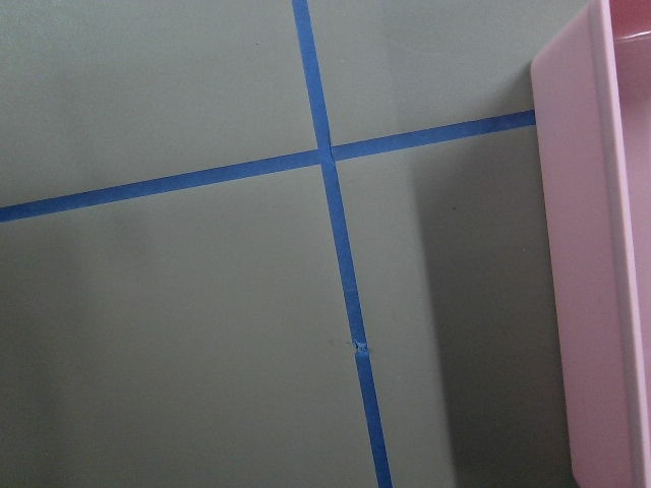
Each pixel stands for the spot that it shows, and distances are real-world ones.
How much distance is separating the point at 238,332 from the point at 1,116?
0.718ft

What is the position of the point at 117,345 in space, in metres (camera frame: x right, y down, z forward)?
(-0.148, 0.070, 0.337)

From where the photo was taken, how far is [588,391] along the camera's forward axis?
0.29 meters

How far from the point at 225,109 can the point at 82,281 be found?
0.16 m

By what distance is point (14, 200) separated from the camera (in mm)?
326

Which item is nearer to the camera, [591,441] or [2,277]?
[591,441]

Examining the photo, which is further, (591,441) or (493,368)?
(493,368)

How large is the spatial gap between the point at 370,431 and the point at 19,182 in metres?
0.30

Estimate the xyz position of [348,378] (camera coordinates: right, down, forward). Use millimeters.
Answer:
(16, 94, 336)

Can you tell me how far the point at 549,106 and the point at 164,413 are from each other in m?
0.33

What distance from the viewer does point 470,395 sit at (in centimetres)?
33.6

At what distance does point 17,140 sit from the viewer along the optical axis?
1.055ft

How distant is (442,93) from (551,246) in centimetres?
12.6

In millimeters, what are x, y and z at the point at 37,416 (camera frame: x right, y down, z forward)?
(-210, 124, 343)

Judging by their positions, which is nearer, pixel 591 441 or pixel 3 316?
pixel 591 441

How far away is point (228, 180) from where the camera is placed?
0.32m

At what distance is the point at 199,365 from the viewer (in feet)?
1.11

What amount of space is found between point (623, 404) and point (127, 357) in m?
0.31

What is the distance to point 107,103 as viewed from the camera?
318 millimetres

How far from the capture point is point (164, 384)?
0.34m

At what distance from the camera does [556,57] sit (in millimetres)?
266
